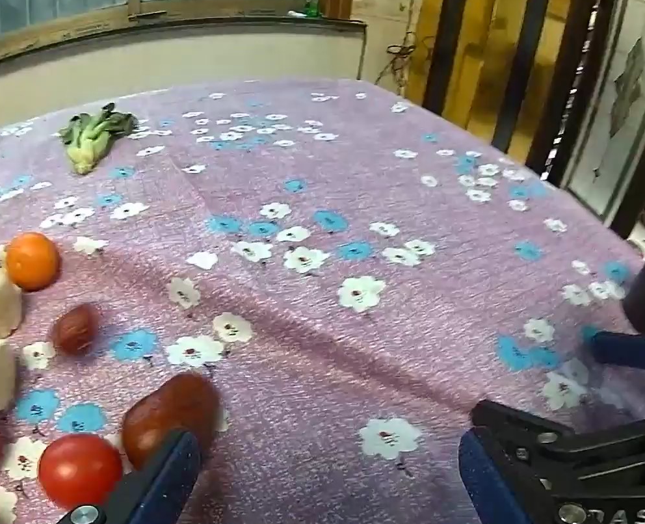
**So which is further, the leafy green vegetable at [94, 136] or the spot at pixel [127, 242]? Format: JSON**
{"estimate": "leafy green vegetable at [94, 136]"}

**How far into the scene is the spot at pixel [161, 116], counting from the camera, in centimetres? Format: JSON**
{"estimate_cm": 46.2}

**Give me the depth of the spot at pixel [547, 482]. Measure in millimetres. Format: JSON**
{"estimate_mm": 97}

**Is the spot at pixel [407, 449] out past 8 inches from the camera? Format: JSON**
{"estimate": false}

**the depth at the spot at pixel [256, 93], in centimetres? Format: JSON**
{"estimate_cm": 57.2}

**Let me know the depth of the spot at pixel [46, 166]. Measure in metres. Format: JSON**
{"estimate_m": 0.338}

